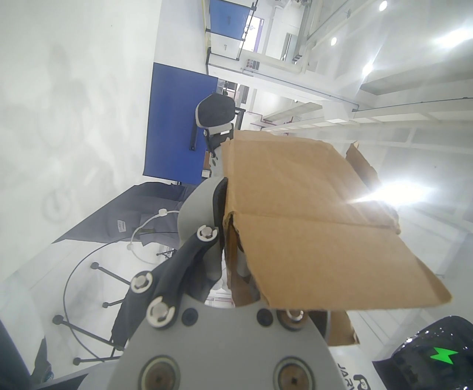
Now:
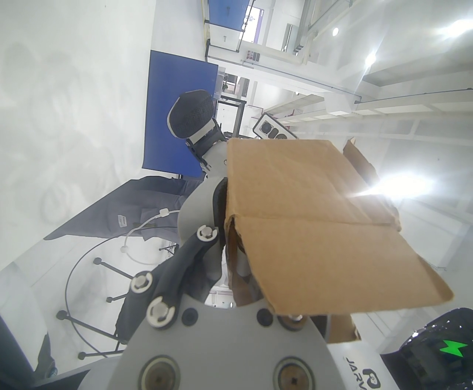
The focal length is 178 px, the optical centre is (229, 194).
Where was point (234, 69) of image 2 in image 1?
[234, 76]
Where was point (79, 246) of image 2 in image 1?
[77, 251]
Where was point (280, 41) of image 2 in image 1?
[279, 50]
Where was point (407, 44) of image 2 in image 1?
[404, 54]
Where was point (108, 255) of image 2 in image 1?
[106, 259]
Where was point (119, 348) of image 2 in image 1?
[114, 354]
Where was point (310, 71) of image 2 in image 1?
[309, 79]
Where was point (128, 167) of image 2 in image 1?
[129, 172]
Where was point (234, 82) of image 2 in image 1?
[234, 89]
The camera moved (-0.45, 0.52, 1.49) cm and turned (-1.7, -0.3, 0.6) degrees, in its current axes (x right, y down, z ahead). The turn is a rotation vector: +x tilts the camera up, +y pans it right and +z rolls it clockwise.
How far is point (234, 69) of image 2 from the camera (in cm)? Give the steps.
Match in image 1: (234, 76)
Lens distortion: small
Without the rotation = (234, 76) rotated by (1.7, 0.3, -0.6) degrees = (234, 68)
Disparity in y = 68 − 69 = -1 px, too small to triangulate
Depth by eye ≈ 557.2 cm
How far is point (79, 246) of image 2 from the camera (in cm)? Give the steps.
Match in image 1: (77, 251)
Lens distortion: too large to triangulate
Depth by eye ≈ 127.4 cm
